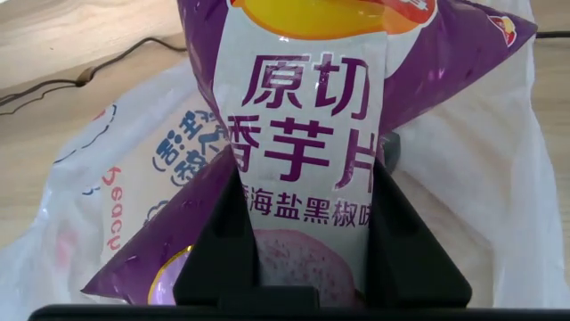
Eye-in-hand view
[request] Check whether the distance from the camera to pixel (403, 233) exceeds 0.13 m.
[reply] no
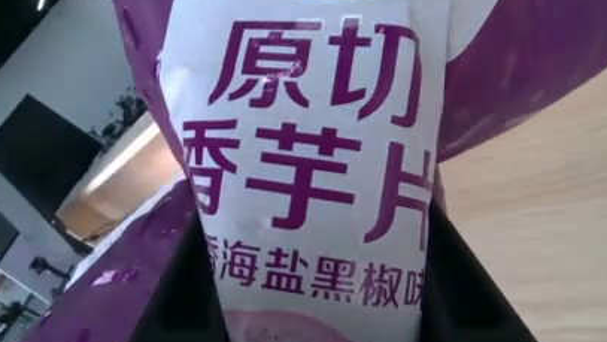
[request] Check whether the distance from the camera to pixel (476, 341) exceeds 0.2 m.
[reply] no
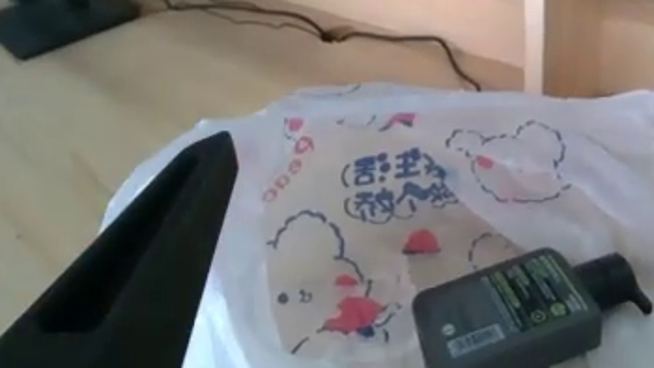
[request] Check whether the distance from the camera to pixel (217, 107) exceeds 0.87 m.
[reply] no
